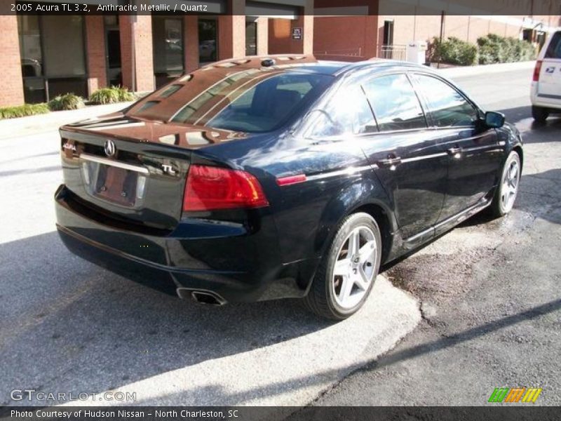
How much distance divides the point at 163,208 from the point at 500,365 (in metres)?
2.13

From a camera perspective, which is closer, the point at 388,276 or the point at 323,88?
the point at 323,88

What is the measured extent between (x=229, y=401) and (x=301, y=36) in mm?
25072

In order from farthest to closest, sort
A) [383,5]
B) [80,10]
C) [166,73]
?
1. [383,5]
2. [166,73]
3. [80,10]

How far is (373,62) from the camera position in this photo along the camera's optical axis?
14.3 ft

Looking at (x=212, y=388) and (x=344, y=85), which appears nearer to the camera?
(x=212, y=388)

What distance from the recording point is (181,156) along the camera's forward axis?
10.3 ft

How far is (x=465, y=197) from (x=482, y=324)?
151 centimetres

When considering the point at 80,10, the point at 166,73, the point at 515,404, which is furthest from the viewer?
the point at 166,73

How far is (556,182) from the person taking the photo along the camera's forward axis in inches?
297

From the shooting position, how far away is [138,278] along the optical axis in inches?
133

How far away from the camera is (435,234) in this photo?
4742 millimetres

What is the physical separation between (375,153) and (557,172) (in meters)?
5.32

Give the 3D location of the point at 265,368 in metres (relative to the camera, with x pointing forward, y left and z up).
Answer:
(3.30, 0.09, -0.90)

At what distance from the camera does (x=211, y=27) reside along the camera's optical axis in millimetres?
23188

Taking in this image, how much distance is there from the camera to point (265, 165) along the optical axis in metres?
3.21

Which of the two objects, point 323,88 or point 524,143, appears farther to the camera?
point 524,143

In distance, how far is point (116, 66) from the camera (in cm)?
1948

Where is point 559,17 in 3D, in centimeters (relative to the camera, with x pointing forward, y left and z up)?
(5706, -2744, 1895)

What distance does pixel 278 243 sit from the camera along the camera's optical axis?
128 inches

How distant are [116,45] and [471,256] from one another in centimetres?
1707

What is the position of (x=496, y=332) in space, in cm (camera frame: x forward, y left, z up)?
(372, -139, -78)

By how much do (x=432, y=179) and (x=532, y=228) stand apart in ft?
6.41
